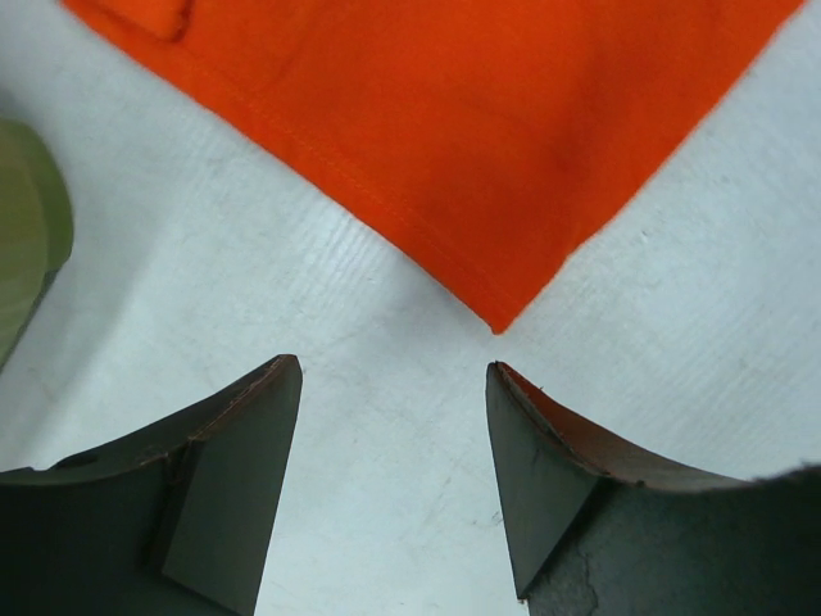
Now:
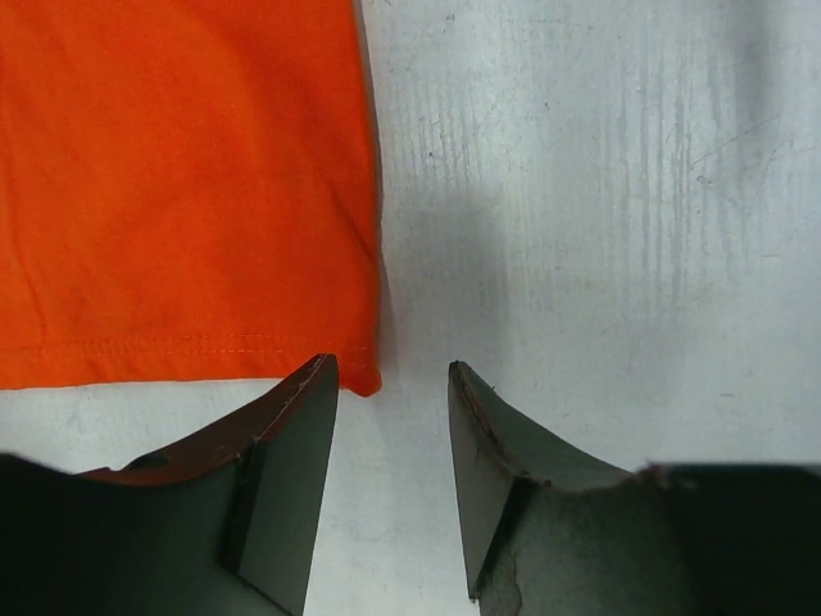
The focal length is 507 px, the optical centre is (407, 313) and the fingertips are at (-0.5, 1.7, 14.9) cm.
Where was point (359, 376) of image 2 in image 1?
[498, 317]
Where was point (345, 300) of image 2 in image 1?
[526, 267]
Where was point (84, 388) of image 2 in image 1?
[258, 150]
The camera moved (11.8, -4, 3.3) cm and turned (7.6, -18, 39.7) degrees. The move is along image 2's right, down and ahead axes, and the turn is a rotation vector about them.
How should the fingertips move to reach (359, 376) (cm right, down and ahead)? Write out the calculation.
Same point in image 1: (498, 317)
Lens distortion: small
Corrected for the turn = (498, 317) rotated by (-7.6, 18, -39.7) degrees = (668, 260)
Parallax in x = 668 − 359 = 309 px
Pixels from centre = 668 − 407 = 261 px
Depth = (focal length × move right − pixels from centre × move ahead) / parallax = (507 × 11.8 − 261 × 3.3) / 309 = (5982.6 − 861.3) / 309 = 5121.3 / 309 = 16.6 cm
Right of the camera = (x − centre x) × depth / focal length = (359 − 407) × 16.6 / 507 = -1.6 cm
Down from the camera = (y − centre y) × depth / focal length = (376 − 313) × 16.6 / 507 = 2.1 cm
Offset = (right, down, depth) − fingertips = (-1.6, 2.1, 16.6) − (-0.5, 1.7, 14.9) = (-1.1, 0.4, 1.7) cm
Is that point where the fingertips would close? maybe
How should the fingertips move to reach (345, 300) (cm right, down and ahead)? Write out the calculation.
Same point in image 1: (526, 267)
Lens distortion: small
Corrected for the turn = (526, 267) rotated by (-7.6, 18, -39.7) degrees = (654, 199)
Parallax in x = 654 − 345 = 309 px
Pixels from centre = 654 − 407 = 247 px
Depth = (focal length × move right − pixels from centre × move ahead) / parallax = (507 × 11.8 − 247 × 3.3) / 309 = (5982.6 − 815.1) / 309 = 5167.5 / 309 = 16.7 cm
Right of the camera = (x − centre x) × depth / focal length = (345 − 407) × 16.7 / 507 = -2.0 cm
Down from the camera = (y − centre y) × depth / focal length = (300 − 313) × 16.7 / 507 = -0.4 cm
Offset = (right, down, depth) − fingertips = (-2.0, -0.4, 16.7) − (-0.5, 1.7, 14.9) = (-1.5, -2.1, 1.8) cm
Is that point where the fingertips would close? no
